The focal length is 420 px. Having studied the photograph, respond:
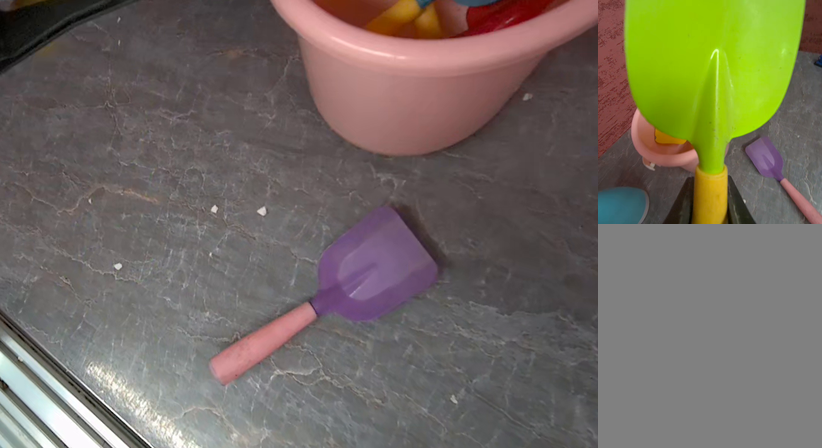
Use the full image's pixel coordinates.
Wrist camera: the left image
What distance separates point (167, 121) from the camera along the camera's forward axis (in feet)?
1.48

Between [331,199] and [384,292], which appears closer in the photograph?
[384,292]

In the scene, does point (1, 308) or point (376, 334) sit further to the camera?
point (1, 308)

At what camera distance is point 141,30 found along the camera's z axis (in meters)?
0.48

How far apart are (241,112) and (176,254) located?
151 mm

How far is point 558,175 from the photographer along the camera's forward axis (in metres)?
0.40

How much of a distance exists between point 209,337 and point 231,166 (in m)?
0.16

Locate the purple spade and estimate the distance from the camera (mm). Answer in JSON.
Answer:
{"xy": [375, 269], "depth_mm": 379}

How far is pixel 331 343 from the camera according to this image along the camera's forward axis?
0.38 metres

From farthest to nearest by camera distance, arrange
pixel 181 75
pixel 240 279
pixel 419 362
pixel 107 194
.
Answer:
pixel 181 75 → pixel 107 194 → pixel 240 279 → pixel 419 362

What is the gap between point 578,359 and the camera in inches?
14.34

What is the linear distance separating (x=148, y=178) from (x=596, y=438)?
42.8cm

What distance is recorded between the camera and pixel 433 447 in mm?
352

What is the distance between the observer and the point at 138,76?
0.47 metres

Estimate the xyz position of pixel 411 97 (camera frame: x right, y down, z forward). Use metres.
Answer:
(0.067, -0.074, 0.301)

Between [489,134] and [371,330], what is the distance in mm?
187

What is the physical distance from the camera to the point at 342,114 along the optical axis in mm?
364

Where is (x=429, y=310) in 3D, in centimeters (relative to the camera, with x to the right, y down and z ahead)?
(10.3, 7.0, 38.1)
